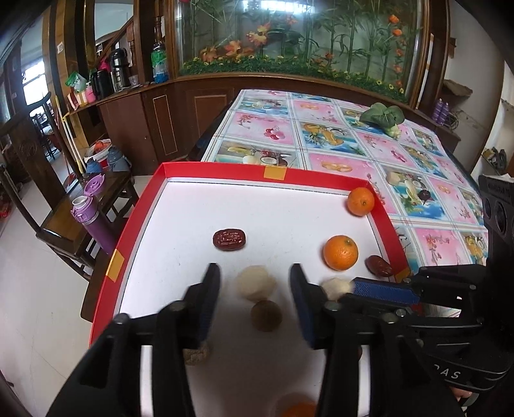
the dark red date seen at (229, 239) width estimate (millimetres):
19
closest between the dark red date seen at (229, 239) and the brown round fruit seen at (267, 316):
brown round fruit
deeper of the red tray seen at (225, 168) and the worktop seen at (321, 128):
worktop
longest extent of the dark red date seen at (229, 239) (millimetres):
28
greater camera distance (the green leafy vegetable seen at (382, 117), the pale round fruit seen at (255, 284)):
green leafy vegetable
